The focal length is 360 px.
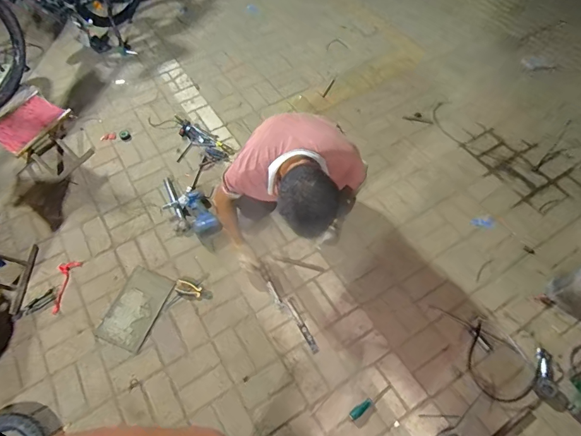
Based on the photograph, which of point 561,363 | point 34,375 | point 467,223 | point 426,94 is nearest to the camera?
point 34,375

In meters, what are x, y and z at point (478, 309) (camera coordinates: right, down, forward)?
(0.741, 0.364, 1.515)

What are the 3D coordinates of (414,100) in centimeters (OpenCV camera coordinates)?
(69.6, -67.0, 212.5)

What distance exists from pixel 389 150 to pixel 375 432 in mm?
1239

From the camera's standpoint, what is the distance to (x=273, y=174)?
113.5 cm

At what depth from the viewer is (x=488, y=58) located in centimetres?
239.9

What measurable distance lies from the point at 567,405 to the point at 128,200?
6.200 ft

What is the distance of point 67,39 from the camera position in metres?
2.06

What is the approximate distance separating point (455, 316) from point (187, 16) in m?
2.32

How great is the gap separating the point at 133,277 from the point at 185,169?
587 mm

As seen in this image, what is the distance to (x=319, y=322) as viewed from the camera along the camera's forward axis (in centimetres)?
143.2

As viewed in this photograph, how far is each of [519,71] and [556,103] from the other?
333 millimetres

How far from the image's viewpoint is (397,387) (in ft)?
4.40

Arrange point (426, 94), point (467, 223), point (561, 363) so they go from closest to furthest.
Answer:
point (561, 363) < point (467, 223) < point (426, 94)

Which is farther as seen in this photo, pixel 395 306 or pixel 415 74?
pixel 415 74

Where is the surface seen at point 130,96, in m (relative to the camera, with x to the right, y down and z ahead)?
(-0.923, -0.696, 1.976)

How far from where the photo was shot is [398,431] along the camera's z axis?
1.26 m

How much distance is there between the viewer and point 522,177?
1831mm

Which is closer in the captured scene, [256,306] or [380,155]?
[256,306]

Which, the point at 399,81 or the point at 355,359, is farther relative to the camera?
the point at 399,81

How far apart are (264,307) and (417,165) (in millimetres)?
1025

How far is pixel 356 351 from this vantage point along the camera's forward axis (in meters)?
1.39

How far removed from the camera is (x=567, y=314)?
147.9 centimetres
